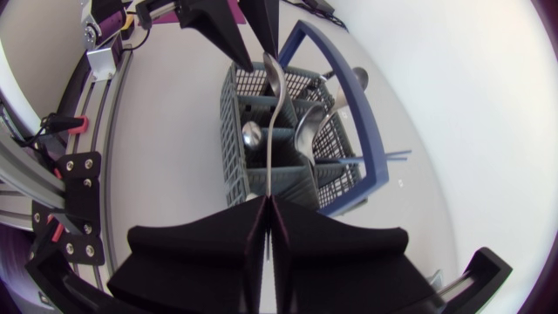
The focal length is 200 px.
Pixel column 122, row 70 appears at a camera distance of 29.2 centimeters.
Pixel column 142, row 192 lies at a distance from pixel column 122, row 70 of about 24.9 centimeters.
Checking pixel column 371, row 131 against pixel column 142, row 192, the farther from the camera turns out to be pixel column 142, row 192.
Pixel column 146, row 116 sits 30.2 centimeters from the camera.
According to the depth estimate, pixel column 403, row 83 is 63.0 centimeters from the camera.
